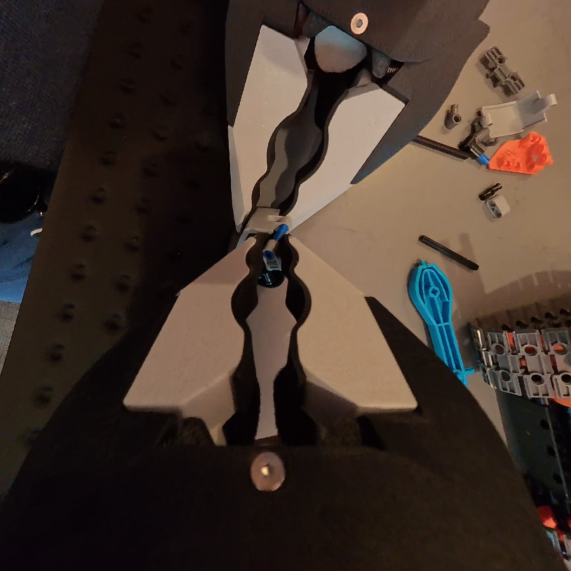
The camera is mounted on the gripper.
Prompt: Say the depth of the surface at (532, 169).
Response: It's roughly 0.221 m from the lens.

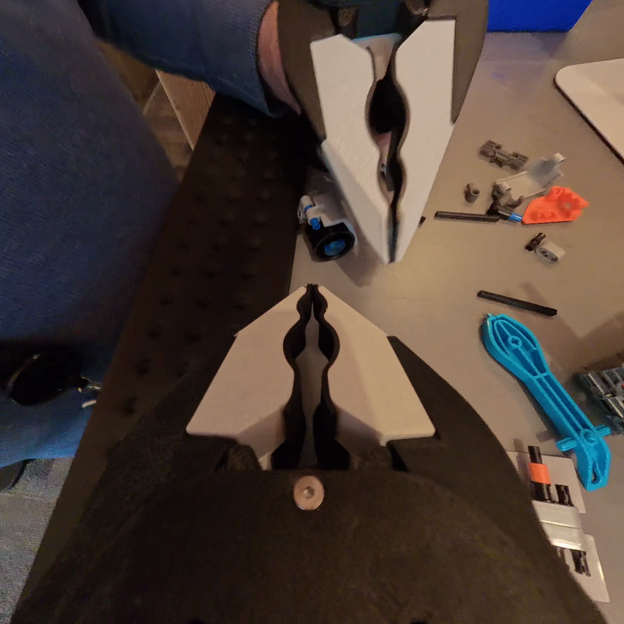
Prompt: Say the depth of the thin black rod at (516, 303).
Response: It's roughly 0.172 m from the lens.

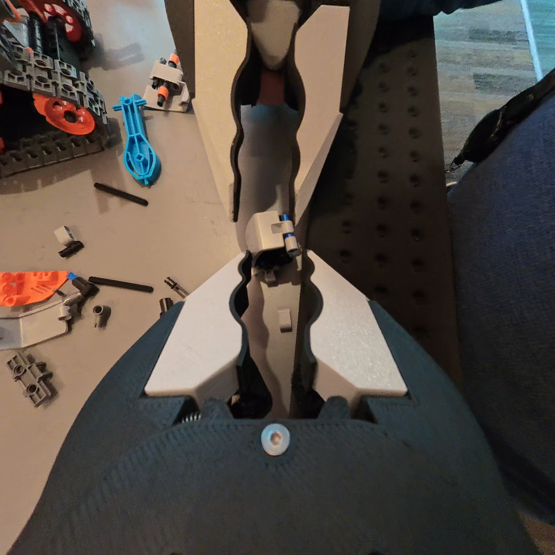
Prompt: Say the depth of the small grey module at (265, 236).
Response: It's roughly 0.133 m from the lens.

